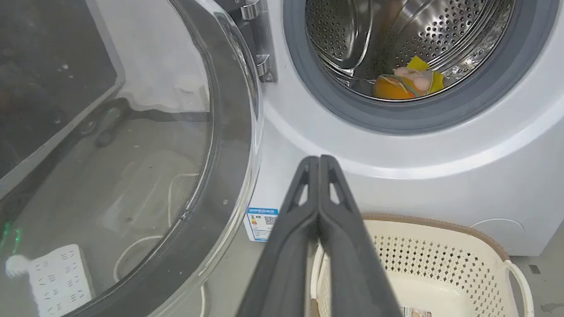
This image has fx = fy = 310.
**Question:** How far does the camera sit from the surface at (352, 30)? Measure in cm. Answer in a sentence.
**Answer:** The surface at (352, 30) lies at roughly 73.0 cm from the camera.

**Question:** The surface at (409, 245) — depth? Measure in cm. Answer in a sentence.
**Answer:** From where the picture was taken, the surface at (409, 245) is about 55.5 cm away.

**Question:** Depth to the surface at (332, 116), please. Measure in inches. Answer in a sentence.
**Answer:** The surface at (332, 116) is at a depth of 18.7 in.

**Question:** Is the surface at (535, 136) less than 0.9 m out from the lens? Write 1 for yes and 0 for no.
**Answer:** 1

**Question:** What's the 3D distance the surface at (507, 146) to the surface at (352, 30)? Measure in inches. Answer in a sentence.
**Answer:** The direct distance between the surface at (507, 146) and the surface at (352, 30) works out to 18.3 in.

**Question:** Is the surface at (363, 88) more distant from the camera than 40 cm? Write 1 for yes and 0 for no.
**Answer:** 1

